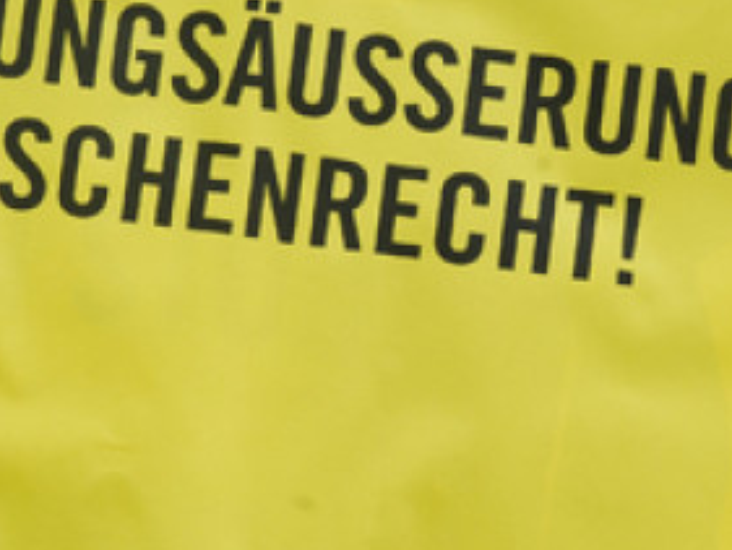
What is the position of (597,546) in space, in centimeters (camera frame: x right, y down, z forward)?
(20, 24, 286)

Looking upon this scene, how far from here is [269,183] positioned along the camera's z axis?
2.95 m

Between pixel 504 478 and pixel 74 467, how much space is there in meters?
0.38

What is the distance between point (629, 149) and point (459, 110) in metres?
0.16

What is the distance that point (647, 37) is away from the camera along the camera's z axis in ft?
9.67

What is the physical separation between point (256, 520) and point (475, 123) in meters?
0.41

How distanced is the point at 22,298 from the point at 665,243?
579 millimetres

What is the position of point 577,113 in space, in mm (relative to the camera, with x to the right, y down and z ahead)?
(191, -146, 2961)

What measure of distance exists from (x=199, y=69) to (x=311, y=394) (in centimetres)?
32

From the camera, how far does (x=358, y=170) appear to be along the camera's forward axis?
116 inches

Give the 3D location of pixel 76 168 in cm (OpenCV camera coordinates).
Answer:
(-26, -10, 296)

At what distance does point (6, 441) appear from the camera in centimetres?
290

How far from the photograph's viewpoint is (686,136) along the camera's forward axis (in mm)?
2943

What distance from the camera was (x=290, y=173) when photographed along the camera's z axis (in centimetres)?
296

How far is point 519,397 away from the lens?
9.51 feet

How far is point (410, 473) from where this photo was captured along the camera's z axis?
288cm

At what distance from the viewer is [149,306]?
293cm
